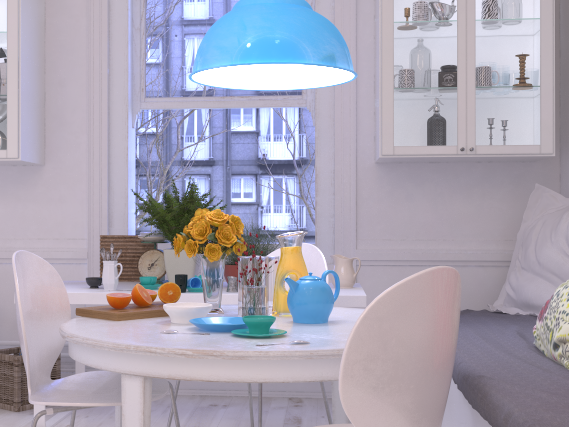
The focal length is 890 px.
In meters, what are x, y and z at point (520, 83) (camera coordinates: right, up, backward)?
(1.12, 0.62, -4.30)

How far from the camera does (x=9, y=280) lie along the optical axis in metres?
4.81

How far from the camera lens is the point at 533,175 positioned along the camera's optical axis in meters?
4.69

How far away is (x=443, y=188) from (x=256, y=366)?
282cm

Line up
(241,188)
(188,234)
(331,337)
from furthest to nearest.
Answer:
1. (241,188)
2. (188,234)
3. (331,337)

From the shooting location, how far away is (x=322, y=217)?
4773mm

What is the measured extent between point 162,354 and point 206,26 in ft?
10.3

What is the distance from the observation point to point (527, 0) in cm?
431

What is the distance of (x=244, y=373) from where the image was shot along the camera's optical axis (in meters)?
2.07

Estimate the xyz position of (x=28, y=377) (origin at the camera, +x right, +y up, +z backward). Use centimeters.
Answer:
(-72, -46, -244)

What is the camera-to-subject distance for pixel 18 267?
251 centimetres

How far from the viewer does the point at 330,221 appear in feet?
15.7

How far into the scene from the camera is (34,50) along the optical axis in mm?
4638

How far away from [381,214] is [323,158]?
1.41 feet

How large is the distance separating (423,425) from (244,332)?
0.71 metres

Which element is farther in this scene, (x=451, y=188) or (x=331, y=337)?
(x=451, y=188)

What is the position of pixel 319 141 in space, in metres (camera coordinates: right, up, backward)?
(0.19, 0.39, -4.78)

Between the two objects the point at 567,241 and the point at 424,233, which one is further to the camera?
the point at 424,233

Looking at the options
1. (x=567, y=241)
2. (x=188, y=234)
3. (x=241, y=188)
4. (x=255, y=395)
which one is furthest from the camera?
(x=241, y=188)

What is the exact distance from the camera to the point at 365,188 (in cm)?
473

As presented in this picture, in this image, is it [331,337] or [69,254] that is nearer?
[331,337]

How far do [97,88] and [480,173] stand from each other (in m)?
2.09

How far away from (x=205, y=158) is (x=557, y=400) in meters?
6.11
